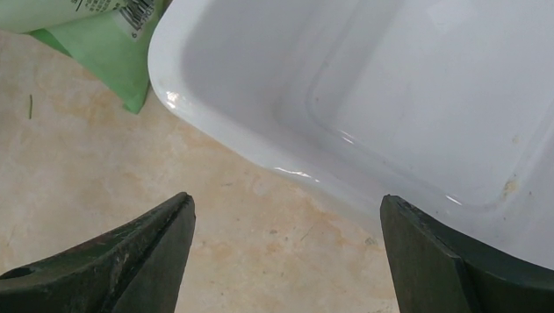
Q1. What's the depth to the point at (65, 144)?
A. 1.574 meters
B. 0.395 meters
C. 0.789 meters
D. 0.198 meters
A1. B.

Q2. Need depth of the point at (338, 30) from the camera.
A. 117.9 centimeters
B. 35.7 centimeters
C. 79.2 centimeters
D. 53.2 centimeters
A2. B.

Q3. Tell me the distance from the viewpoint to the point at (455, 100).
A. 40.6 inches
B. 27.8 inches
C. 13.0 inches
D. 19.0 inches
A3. C.

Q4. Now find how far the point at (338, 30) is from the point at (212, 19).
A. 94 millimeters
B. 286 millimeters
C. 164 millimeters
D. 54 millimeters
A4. C.

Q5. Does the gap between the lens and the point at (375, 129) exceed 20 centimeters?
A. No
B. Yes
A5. B.

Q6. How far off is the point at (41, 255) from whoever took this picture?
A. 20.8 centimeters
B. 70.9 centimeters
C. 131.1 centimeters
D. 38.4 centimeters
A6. D.

